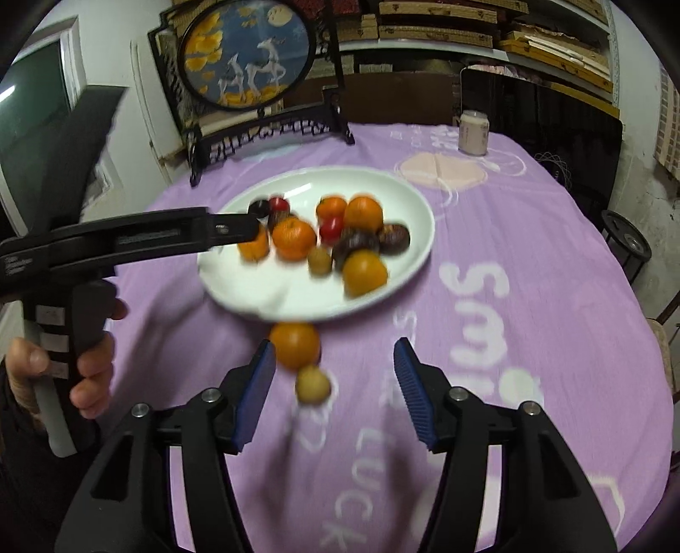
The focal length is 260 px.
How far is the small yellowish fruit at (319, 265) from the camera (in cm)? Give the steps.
True span ≈ 2.8 cm
Endpoints: (319, 246), (319, 277)
Span in pixels = 277 - 246 = 31 px
Depth = focal length · true span / span in pixels = 260 · 2.8 / 31 = 23.5 cm
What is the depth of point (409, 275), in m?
0.20
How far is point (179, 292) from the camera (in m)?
0.26
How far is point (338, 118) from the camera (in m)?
0.53
